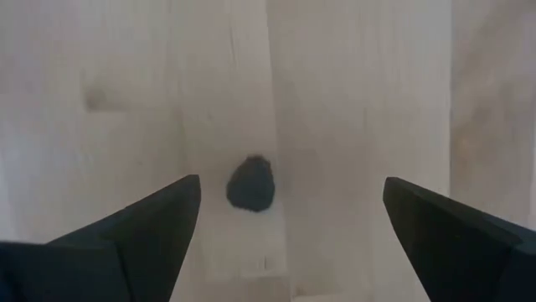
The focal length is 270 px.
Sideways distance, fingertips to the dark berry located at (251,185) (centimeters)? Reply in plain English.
The off-center distance of the dark berry located at (251,185) from the gripper centerline is 1.9 centimeters left.
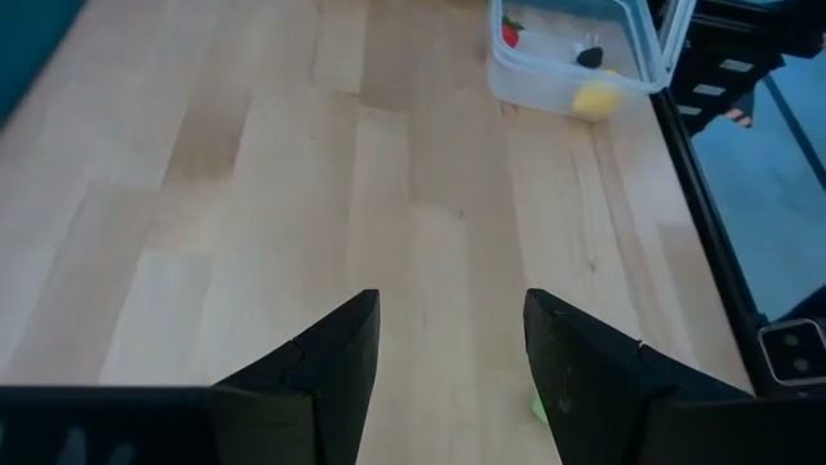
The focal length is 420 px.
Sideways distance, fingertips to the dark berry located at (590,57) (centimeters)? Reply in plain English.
The off-center distance of the dark berry located at (590,57) from the gripper centerline is 17.8 centimeters right.
